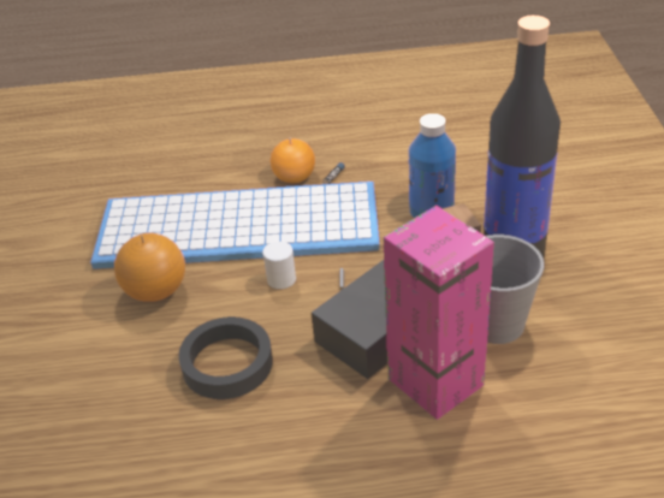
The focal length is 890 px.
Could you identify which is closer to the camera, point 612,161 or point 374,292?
point 374,292

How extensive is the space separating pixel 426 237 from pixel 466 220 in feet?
0.870

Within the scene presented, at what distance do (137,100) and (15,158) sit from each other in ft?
0.707

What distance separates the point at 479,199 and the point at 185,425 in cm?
49.4

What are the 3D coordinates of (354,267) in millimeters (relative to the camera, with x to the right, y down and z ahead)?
(27, 23, 1081)

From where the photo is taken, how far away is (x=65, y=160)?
1302 mm

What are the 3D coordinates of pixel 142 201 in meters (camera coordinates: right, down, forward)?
(-0.252, -0.063, 1.185)

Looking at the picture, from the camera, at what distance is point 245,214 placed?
1148mm

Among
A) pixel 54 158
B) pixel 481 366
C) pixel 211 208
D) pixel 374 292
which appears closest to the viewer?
pixel 481 366

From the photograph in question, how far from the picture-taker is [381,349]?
936 millimetres

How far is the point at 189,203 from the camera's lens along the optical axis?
1174 mm

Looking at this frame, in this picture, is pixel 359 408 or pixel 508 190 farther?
pixel 508 190

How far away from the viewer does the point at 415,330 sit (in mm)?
846

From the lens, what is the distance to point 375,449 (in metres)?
0.875

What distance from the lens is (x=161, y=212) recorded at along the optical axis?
3.818 feet

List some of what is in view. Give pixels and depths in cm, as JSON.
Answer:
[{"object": "bottle", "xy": [431, 167], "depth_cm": 108.0}, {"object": "box", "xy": [437, 309], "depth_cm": 79.7}, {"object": "keyboard", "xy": [245, 221], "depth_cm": 113.6}]

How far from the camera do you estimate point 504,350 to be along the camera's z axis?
0.962 metres

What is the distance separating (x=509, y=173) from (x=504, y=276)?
0.114m
